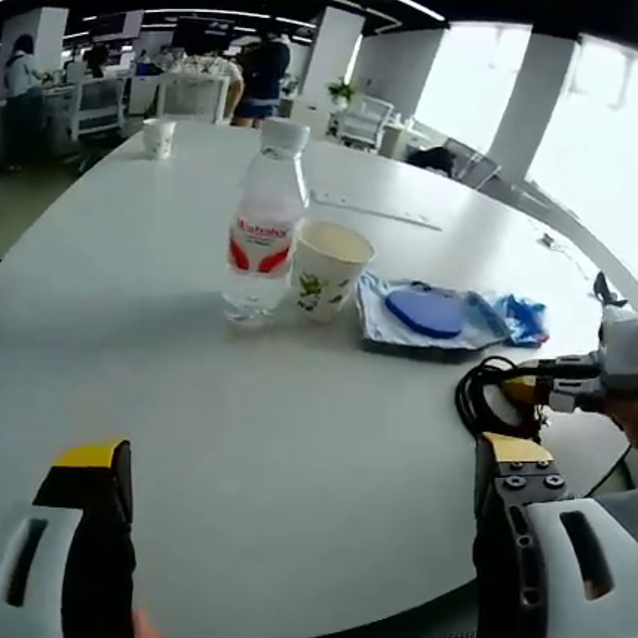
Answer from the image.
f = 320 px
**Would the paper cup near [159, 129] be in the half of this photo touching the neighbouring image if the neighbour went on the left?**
yes

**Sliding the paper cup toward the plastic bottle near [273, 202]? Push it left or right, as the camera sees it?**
right

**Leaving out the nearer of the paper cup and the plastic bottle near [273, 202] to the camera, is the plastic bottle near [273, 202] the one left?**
no

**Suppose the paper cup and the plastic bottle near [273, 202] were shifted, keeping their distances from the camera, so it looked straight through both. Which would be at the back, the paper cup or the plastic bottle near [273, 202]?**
the paper cup

